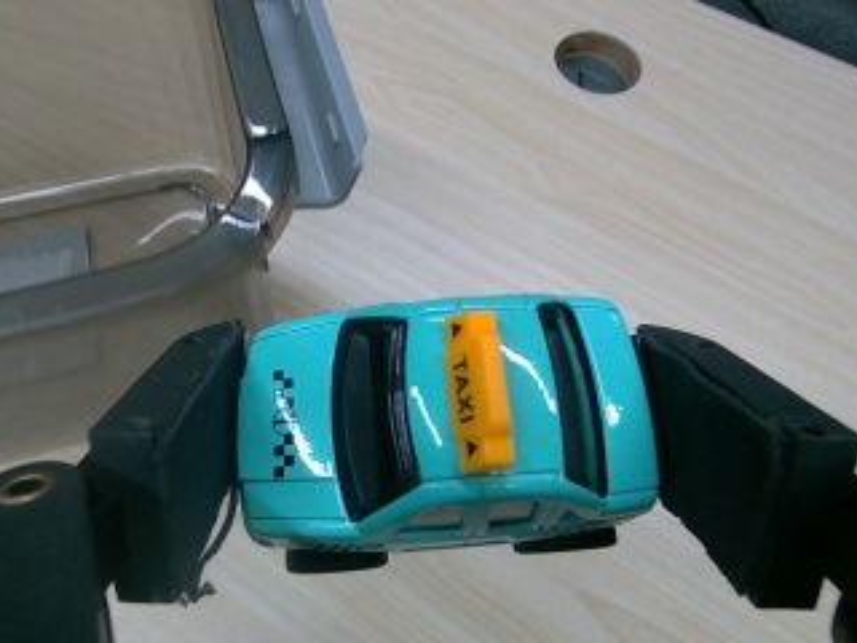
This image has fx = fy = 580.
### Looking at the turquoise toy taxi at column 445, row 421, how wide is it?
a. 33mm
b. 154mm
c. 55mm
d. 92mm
a

